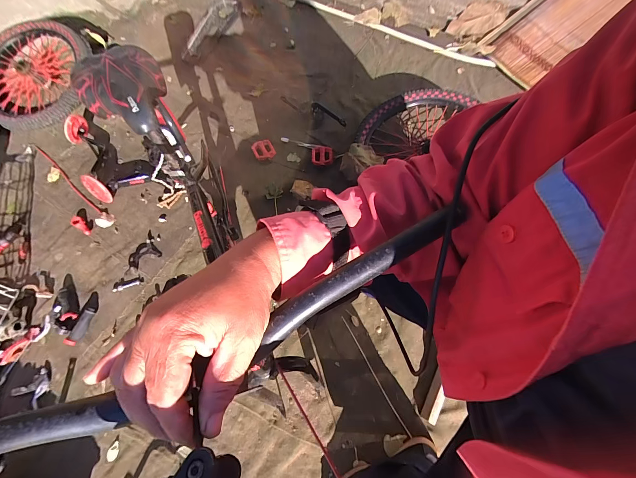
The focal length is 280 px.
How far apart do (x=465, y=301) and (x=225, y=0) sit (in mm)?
1716

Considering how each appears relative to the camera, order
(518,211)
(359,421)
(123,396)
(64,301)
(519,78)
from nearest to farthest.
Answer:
(123,396) < (518,211) < (359,421) < (64,301) < (519,78)

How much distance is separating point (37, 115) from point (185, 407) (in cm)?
150.1

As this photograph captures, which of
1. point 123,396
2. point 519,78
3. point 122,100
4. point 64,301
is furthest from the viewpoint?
point 519,78

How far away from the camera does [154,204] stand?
988mm

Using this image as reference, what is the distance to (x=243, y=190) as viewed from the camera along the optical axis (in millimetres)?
997

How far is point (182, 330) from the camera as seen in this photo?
0.594 ft

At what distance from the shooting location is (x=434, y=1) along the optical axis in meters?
1.035

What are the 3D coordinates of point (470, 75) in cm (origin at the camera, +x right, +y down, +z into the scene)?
(55.0, -58.8, 102.4)

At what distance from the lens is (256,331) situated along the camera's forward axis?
0.204 m

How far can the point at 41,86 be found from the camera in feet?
3.758

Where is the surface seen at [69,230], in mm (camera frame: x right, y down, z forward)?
(-833, -28, 953)

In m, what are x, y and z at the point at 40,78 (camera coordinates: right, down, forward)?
(-1.111, -0.643, 1.138)

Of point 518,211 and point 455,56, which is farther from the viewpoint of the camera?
point 455,56

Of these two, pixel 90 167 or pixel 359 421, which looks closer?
pixel 359 421

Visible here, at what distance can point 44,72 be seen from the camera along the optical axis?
116.0cm

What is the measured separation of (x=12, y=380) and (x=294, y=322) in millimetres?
1023

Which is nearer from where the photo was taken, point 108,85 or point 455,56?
point 108,85

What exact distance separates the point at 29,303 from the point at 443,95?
1.443 meters

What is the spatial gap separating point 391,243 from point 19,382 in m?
1.081

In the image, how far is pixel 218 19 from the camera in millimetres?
1367

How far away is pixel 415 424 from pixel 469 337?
569 mm

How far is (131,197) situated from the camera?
3.270 ft
